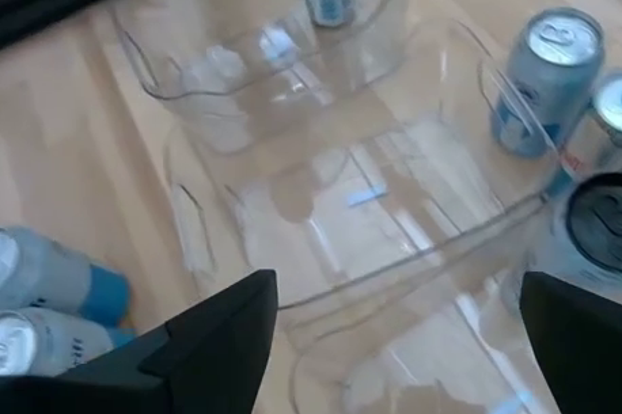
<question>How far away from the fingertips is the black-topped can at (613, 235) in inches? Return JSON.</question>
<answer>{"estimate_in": 6.1}</answer>
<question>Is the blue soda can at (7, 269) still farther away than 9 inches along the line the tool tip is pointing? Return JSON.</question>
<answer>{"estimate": false}</answer>
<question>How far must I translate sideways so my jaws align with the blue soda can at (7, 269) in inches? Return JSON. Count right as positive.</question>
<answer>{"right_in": -9.4}</answer>
